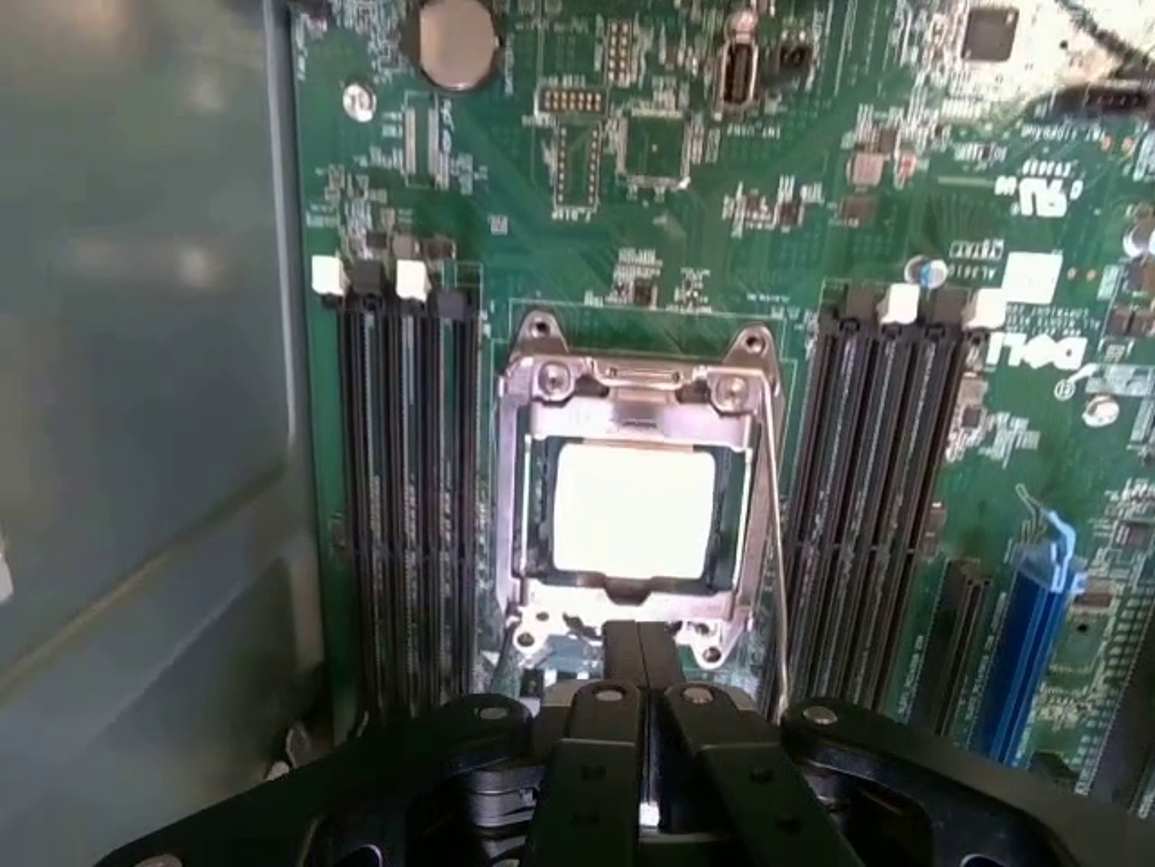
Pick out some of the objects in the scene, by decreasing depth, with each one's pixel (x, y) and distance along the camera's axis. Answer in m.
- black RAM slot: [950, 643]; 0.196 m
- silver CPU socket: [641, 488]; 0.190 m
- blue expansion slot: [1047, 577]; 0.185 m
- black RAM slot: [466, 349]; 0.185 m
- green motherboard: [935, 215]; 0.172 m
- gray metal panel: [159, 624]; 0.140 m

